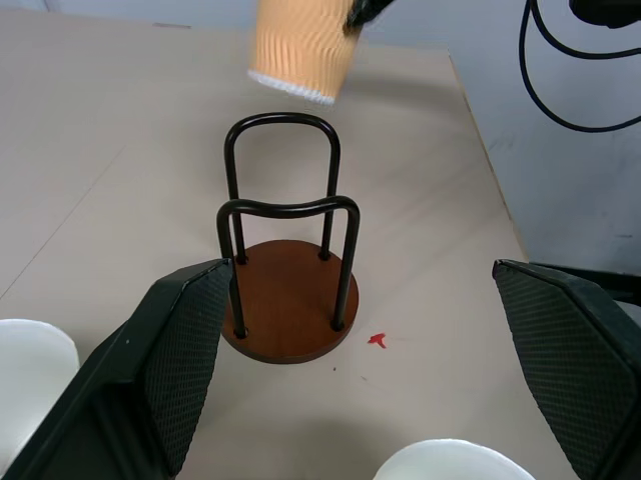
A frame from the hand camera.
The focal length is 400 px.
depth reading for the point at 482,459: 14.8 centimetres
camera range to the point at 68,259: 30.5 centimetres
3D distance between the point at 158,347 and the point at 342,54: 23.9 centimetres
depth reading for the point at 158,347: 6.3 centimetres
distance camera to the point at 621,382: 6.1 centimetres
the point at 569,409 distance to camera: 7.3 centimetres
